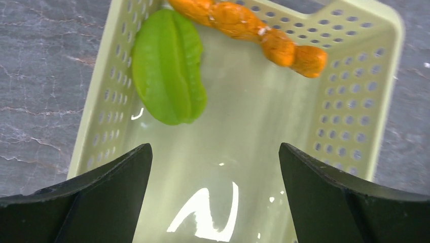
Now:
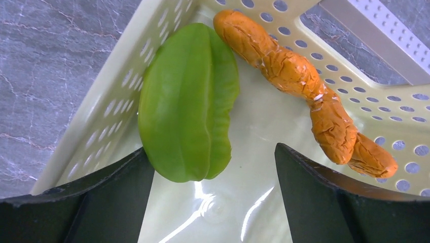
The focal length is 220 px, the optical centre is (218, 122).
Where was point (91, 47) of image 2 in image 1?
[60, 31]
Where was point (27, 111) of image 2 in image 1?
[20, 87]
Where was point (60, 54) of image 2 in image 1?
[37, 40]
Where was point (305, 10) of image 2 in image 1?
out of view
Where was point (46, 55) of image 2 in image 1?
[27, 43]
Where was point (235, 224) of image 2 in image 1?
[206, 157]
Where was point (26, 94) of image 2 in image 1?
[17, 74]
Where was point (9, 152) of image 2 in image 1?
[13, 120]
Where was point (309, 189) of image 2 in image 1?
on the gripper
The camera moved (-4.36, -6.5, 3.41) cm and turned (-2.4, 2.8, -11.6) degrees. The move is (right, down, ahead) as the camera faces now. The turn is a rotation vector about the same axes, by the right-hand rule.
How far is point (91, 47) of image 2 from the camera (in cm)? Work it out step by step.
Match in image 1: (60, 31)
Lens distortion: small
Corrected for the turn = (60, 31) rotated by (2.4, -2.8, 11.6) degrees = (64, -17)
Parallax in y = -17 − 47 = -64 px
Pixels from centre = -17 − 122 = -139 px
Depth = (focal length × move down − pixels from centre × move ahead) / parallax = (220 × (-6.5) − (-139) × 3.41) / (-64) = (-1430 − (-473.99)) / (-64) = -956.01 / (-64) = 14.9 cm
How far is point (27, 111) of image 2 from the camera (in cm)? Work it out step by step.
Match in image 1: (20, 87)
Lens distortion: small
Corrected for the turn = (20, 87) rotated by (2.4, -2.8, 11.6) degrees = (10, 33)
Parallax in y = 33 − 111 = -78 px
Pixels from centre = 33 − 122 = -89 px
Depth = (focal length × move down − pixels from centre × move ahead) / parallax = (220 × (-6.5) − (-89) × 3.41) / (-78) = (-1430 − (-303.49)) / (-78) = -1126.51 / (-78) = 14.4 cm
